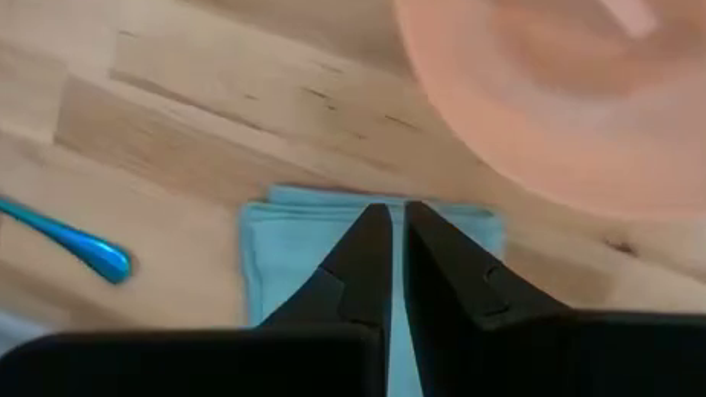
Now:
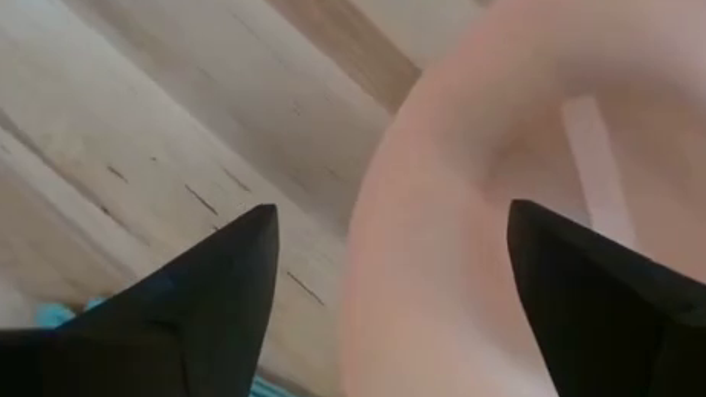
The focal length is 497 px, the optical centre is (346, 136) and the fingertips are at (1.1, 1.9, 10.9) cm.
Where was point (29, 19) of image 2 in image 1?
[165, 22]
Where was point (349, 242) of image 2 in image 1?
[417, 74]
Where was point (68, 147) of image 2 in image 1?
[215, 94]
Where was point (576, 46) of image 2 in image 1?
out of view
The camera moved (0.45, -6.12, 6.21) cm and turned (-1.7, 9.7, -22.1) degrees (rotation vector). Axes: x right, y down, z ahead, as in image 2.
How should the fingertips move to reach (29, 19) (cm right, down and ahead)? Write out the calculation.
Same point in image 1: (165, 22)
Lens distortion: small
Without the rotation = (165, 22) rotated by (1.7, -9.7, 22.1) degrees = (128, -84)
Disparity in y = -84 − 19 = -103 px
Pixels from centre = -84 − 136 = -220 px
Depth = (focal length × move down − pixels from centre × move ahead) / disparity = (497 × (-6.12) − (-220) × 6.21) / (-103) = (-3041.64 − (-1366.2)) / (-103) = -1675.44 / (-103) = 16.3 cm
Right of the camera ≈ -10.6 cm
Down from the camera ≈ -3.9 cm
Offset = (right, down, depth) − fingertips = (-10.6, -3.9, 16.3) − (1.1, 1.9, 10.9) = (-11.7, -5.8, 5.4) cm
Would closing now pinch that exact spot? no
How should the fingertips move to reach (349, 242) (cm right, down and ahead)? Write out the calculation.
Same point in image 1: (417, 74)
Lens distortion: small
Without the rotation = (417, 74) rotated by (1.7, -9.7, 22.1) degrees = (355, 75)
Disparity in y = 75 − 242 = -167 px
Pixels from centre = 75 − 136 = -61 px
Depth = (focal length × move down − pixels from centre × move ahead) / disparity = (497 × (-6.12) − (-61) × 6.21) / (-167) = (-3041.64 − (-378.81)) / (-167) = -2662.83 / (-167) = 15.9 cm
Right of the camera = (x − centre x) × depth / focal length = (349 − 346) × 15.9 / 497 = 0.1 cm
Down from the camera = (y − centre y) × depth / focal length = (242 − 136) × 15.9 / 497 = 3.4 cm
Offset = (right, down, depth) − fingertips = (0.1, 3.4, 15.9) − (1.1, 1.9, 10.9) = (-1.0, 1.5, 5.0) cm
Would closing now pinch that exact spot? no
